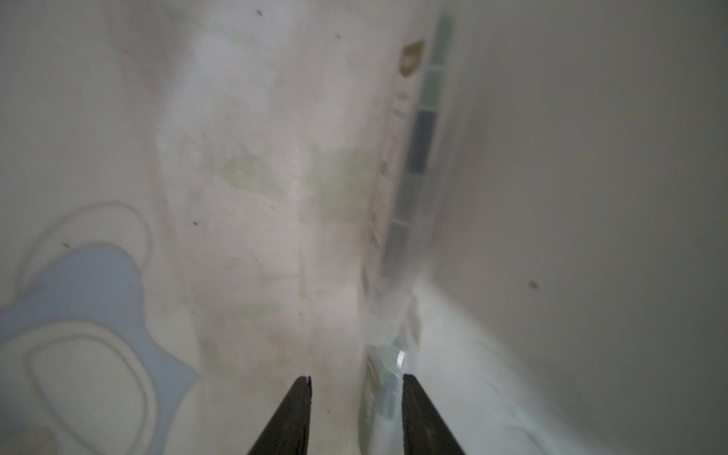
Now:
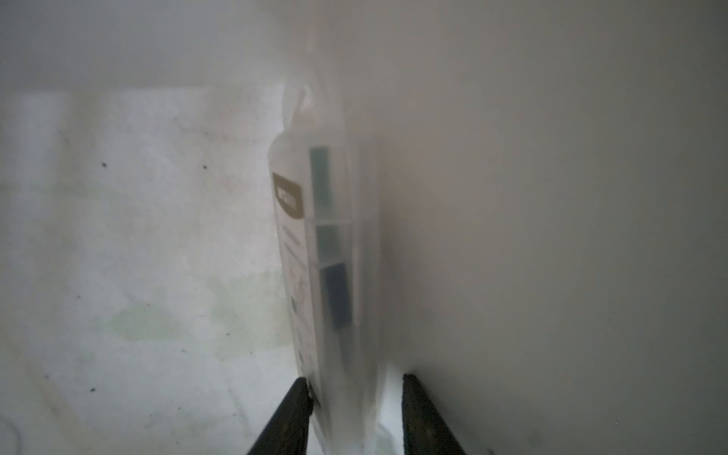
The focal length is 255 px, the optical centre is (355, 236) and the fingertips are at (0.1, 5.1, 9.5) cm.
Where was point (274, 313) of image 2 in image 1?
[350, 191]
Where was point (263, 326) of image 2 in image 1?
[339, 200]
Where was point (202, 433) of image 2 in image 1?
[267, 284]
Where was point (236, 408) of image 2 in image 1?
[299, 269]
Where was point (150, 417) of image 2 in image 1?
[232, 260]
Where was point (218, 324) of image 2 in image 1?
[307, 189]
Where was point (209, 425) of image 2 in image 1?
[274, 279]
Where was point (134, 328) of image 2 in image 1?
[240, 177]
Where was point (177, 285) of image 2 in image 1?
[284, 144]
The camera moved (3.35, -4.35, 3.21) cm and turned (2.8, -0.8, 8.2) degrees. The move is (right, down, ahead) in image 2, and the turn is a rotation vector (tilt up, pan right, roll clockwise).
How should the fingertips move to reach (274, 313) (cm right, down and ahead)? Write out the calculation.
Same point in image 1: (350, 191)
Lens distortion: small, but non-square pixels can throw off triangulation
Estimated depth ~ 11.2 cm
Right of the camera ~ -3.6 cm
Down from the camera ~ 3.1 cm
From the fingertips = (right, down, depth) - fingertips = (-3.6, 3.1, 11.2) - (0.1, 5.1, 9.5) = (-3.7, -2.0, 1.7) cm
Would closing now pinch that exact spot? no
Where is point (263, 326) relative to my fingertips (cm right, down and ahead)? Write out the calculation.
Same point in image 1: (339, 200)
Lens distortion: small, but non-square pixels can throw off triangulation
Estimated depth ~ 11.2 cm
Right of the camera ~ -4.0 cm
Down from the camera ~ 3.7 cm
From the fingertips = (right, down, depth) - fingertips = (-4.0, 3.7, 11.2) - (0.1, 5.1, 9.5) = (-4.1, -1.4, 1.7) cm
Would closing now pinch that exact spot? no
